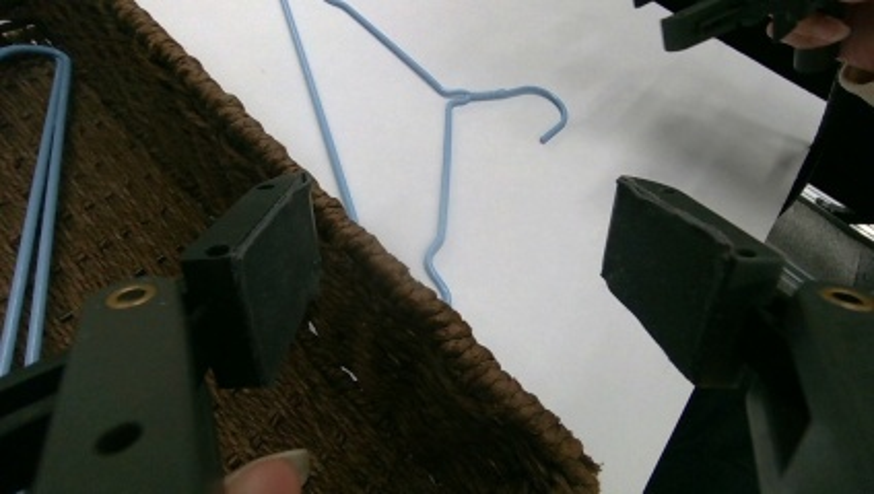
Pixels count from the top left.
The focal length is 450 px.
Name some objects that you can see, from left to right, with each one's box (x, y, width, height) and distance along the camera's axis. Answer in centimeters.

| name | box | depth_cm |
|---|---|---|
| brown wicker basket | [0, 0, 598, 492] | 16.9 |
| blue clothes hanger | [0, 45, 72, 330] | 22.2 |

